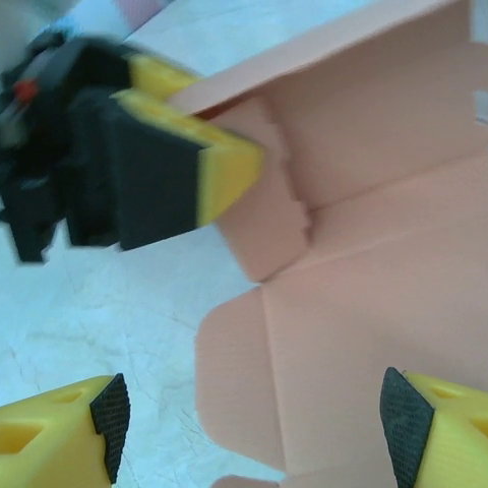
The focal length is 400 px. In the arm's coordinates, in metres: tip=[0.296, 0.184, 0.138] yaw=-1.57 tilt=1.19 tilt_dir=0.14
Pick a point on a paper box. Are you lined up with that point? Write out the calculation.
Paper box: pixel (403, 119)
Spot straight below the gripper: below the picture
Gap right in the picture ≈ 0.067 m
Gap up in the picture ≈ 0.151 m
Picture right, in the arm's axes = (cos(yaw), sin(yaw)) = (cos(-1.57), sin(-1.57)) = (0.001, -1.000)
Picture up, in the arm's axes = (-sin(yaw), cos(yaw)) = (1.000, 0.001)
Move = gap right * picture right + gap up * picture up = 0.067 * (0.001, -1.000) + 0.151 * (1.000, 0.001) = (0.151, -0.067) m
Goal = tip + move = (0.296, 0.184) + (0.151, -0.067) = (0.447, 0.117) m
Distance to move = sqrt(0.151^2 + (-0.067)^2) = 0.165 m
Lined up (within 0.02 m)? 0.165 >= 0.02, so no
